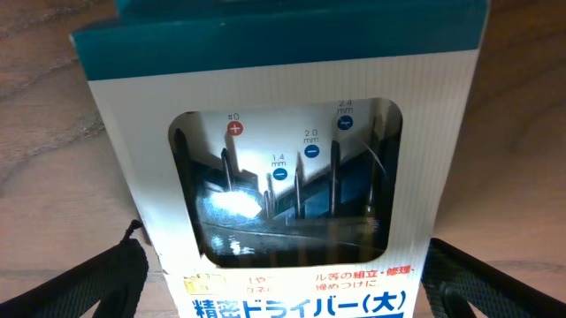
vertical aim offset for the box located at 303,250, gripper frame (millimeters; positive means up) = +16
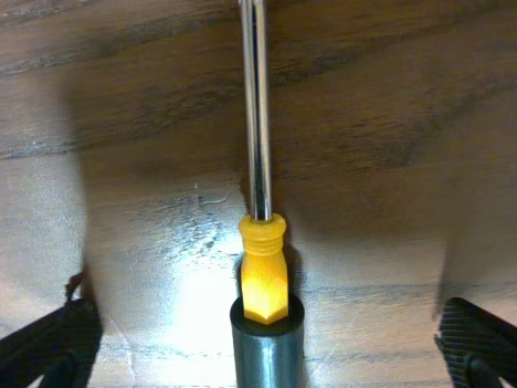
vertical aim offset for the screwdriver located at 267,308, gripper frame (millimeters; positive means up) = +15
